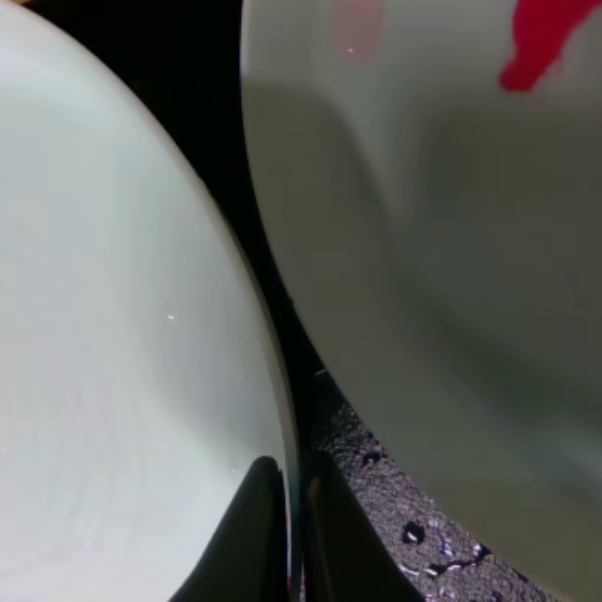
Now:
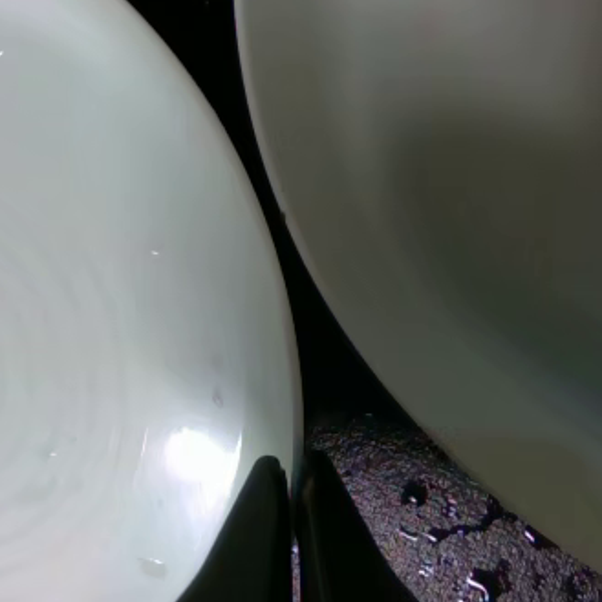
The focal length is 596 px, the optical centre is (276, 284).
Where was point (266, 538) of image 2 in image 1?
on the gripper
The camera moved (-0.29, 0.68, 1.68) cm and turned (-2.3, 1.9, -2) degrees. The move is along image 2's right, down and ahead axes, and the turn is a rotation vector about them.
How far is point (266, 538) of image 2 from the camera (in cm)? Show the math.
Same point in image 1: it moves with the camera, so can't triangulate
Depth by eye: about 6.6 cm
